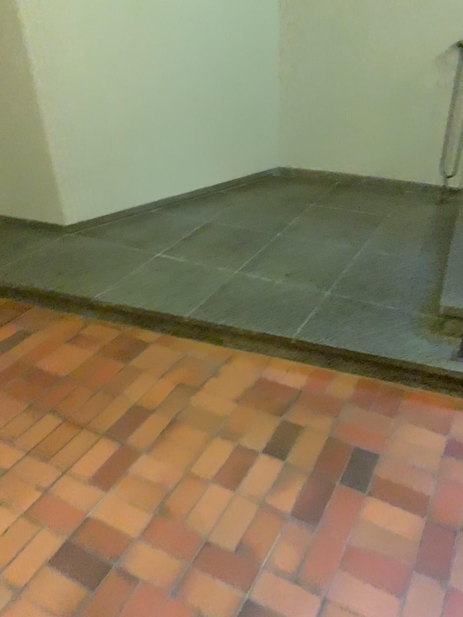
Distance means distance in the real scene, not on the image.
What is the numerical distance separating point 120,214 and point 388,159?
2.06 metres

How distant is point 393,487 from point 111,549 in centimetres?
98

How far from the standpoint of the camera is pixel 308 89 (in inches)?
156

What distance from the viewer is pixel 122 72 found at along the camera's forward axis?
10.7ft

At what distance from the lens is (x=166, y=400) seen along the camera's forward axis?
88.7 inches

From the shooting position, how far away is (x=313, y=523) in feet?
5.57

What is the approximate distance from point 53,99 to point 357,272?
206cm

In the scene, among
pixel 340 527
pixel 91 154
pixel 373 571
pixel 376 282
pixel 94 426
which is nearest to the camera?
pixel 373 571

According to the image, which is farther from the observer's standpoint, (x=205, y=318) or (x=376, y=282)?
(x=376, y=282)

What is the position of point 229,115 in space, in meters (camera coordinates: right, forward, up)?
(-0.01, 3.93, 1.42)

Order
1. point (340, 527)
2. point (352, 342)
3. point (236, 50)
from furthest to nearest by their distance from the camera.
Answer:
point (236, 50)
point (352, 342)
point (340, 527)

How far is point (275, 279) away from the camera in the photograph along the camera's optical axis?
2809 millimetres

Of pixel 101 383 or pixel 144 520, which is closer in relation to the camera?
pixel 144 520

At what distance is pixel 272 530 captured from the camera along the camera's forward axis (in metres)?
1.68

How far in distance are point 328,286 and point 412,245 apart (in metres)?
0.75

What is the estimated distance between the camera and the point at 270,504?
1.77m

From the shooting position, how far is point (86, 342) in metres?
2.64

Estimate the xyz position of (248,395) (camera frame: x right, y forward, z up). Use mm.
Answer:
(79, 2252, -410)

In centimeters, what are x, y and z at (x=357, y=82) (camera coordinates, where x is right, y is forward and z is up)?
(93, 377, 161)

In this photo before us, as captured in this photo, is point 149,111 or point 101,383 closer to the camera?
point 101,383

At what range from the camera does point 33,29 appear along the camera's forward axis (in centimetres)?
285

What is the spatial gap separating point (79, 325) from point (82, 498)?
44.9 inches

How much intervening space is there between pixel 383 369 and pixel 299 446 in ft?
1.84
